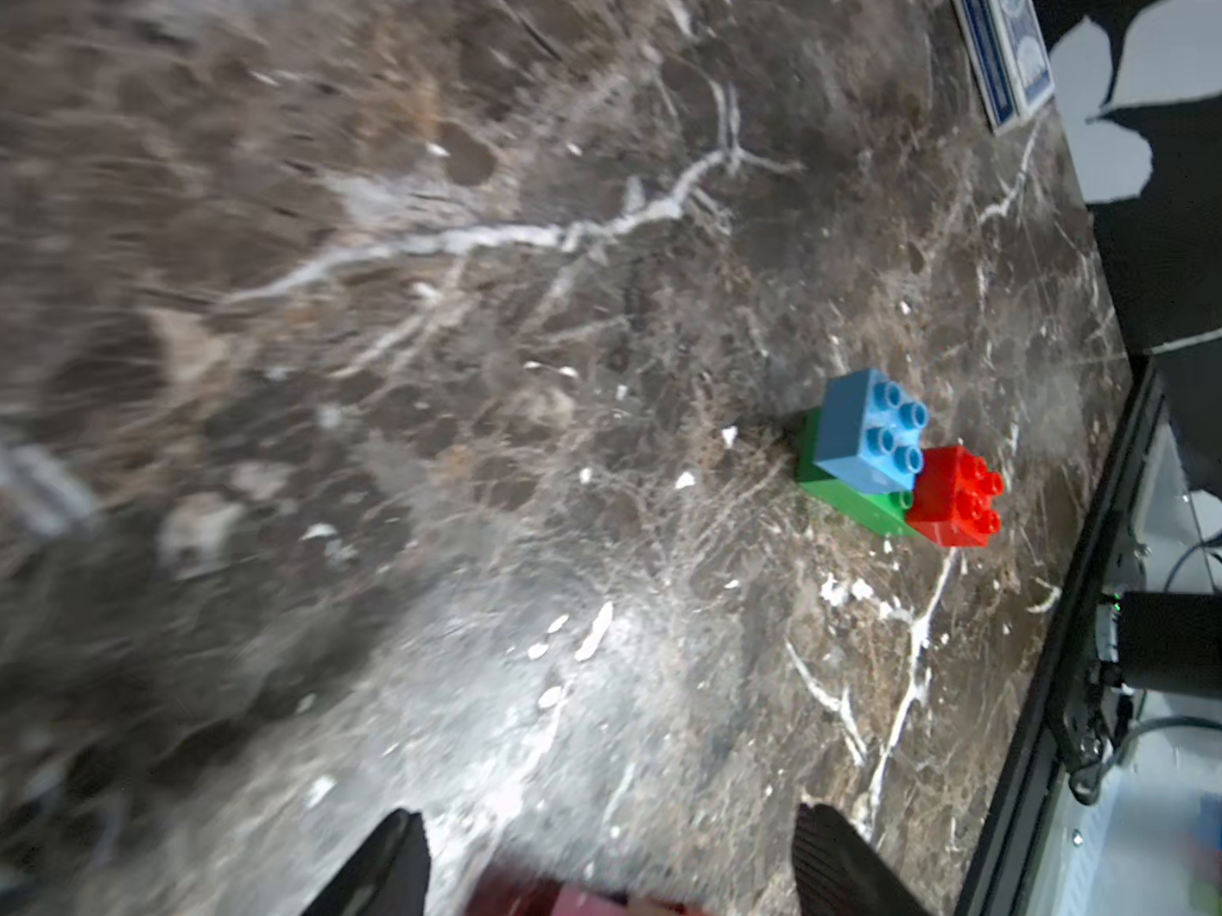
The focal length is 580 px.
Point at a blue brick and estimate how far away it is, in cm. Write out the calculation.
Pixel: (872, 422)
Edge pixels: (819, 424), (919, 438)
Apparent span = sqrt((919 - 819)^2 + (438 - 424)^2) = 101 px
Physical span: about 3.7 cm
Depth = focal length * physical span / apparent span = 580 * 3.7 / 101 = 21.2 cm
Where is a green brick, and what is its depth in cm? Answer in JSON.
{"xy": [878, 512], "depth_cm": 24.0}
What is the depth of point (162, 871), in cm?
11.4
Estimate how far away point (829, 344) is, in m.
0.256
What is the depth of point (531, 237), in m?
0.171
